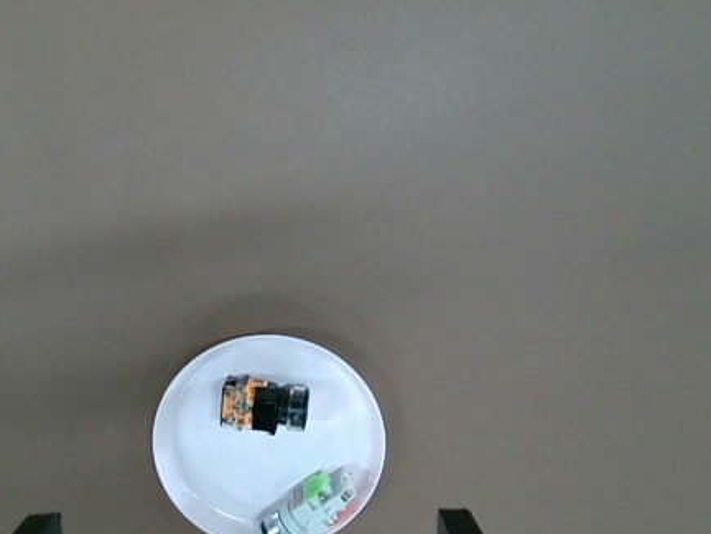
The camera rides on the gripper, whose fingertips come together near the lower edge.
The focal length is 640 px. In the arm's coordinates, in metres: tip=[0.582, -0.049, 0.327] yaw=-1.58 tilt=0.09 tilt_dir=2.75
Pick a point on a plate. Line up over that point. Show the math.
Plate: at (219, 473)
Spot straight below the gripper: (288, 280)
Gap right in the picture ≈ -0.059 m
Gap up in the picture ≈ -0.162 m
Picture right, in the arm's axes = (cos(yaw), sin(yaw)) = (cos(-1.58), sin(-1.58)) = (-0.009, -1.000)
Picture up, in the arm's axes = (-sin(yaw), cos(yaw)) = (1.000, -0.009)
Move = gap right · picture right + gap up · picture up = -0.059 · (-0.009, -1.000) + (-0.162) · (1.000, -0.009) = (-0.161, 0.060) m
Goal = tip + move = (0.582, -0.049) + (-0.161, 0.060) = (0.421, 0.011) m
Length of the move = √((-0.161)² + 0.060²) = 0.172 m
Lined up before moving (within 0.02 m)? 0.172 ≥ 0.02, so no
